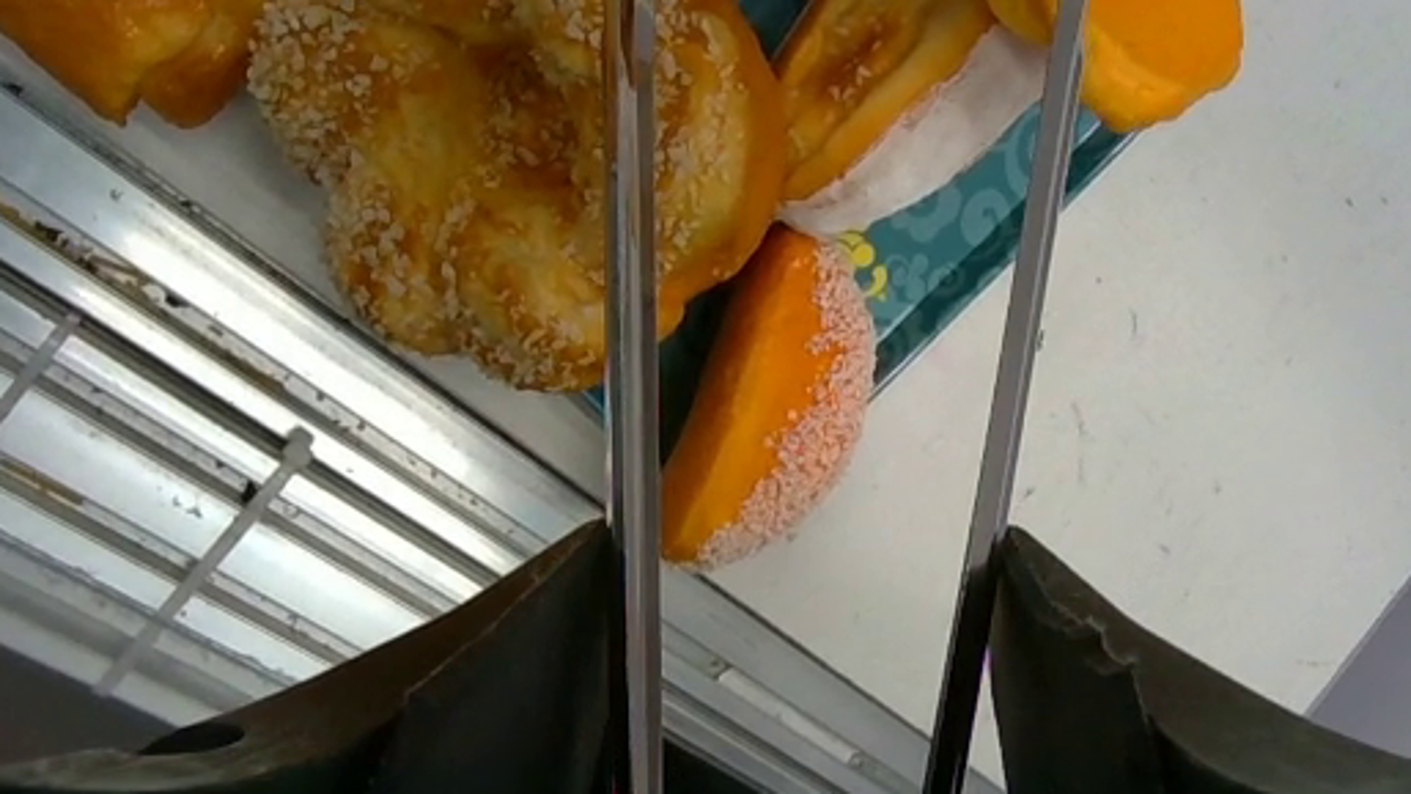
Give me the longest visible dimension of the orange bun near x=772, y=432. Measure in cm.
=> 10.4 cm.
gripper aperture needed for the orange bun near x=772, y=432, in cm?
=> 5.1 cm.
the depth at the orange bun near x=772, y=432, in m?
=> 0.323 m.
